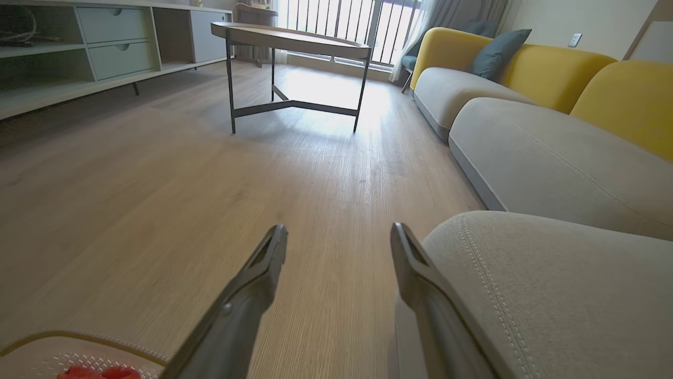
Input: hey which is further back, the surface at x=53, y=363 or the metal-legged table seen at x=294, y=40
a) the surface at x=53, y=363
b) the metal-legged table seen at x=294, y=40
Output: b
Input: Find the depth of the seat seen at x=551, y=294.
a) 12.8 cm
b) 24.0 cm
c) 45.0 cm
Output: b
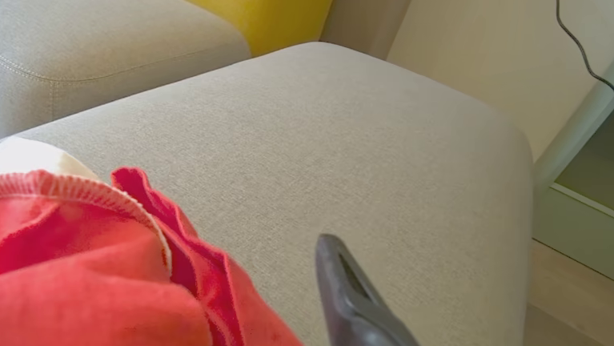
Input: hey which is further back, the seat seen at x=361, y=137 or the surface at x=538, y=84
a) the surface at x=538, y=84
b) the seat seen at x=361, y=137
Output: a
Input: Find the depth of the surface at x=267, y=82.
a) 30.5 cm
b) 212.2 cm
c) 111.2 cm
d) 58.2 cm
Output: d
